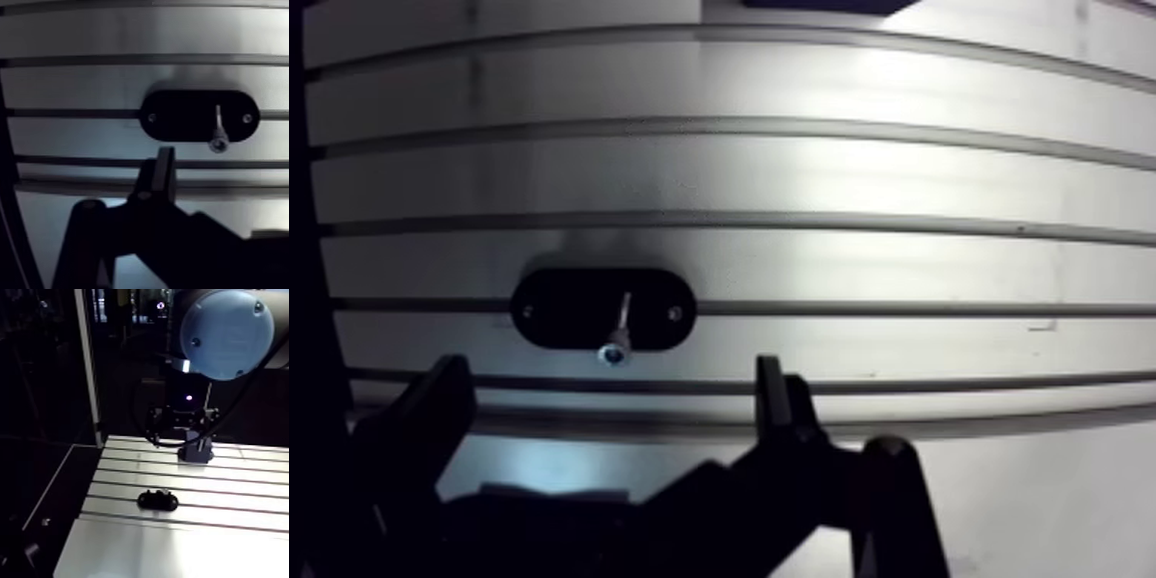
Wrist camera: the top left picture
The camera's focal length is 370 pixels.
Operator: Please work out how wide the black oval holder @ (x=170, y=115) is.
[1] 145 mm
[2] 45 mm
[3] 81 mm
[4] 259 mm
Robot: 2
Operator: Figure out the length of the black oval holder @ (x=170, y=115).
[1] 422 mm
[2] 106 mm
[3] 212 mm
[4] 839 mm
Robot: 2
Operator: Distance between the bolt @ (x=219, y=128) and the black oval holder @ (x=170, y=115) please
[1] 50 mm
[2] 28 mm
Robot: 1
